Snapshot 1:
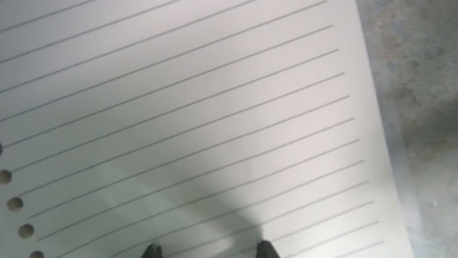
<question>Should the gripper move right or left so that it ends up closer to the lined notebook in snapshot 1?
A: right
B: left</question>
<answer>B</answer>
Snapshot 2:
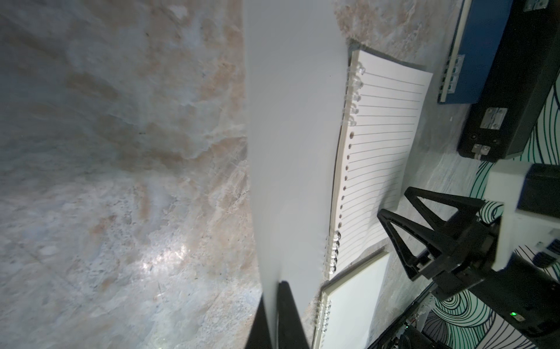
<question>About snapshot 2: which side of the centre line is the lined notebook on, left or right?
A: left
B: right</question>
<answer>B</answer>
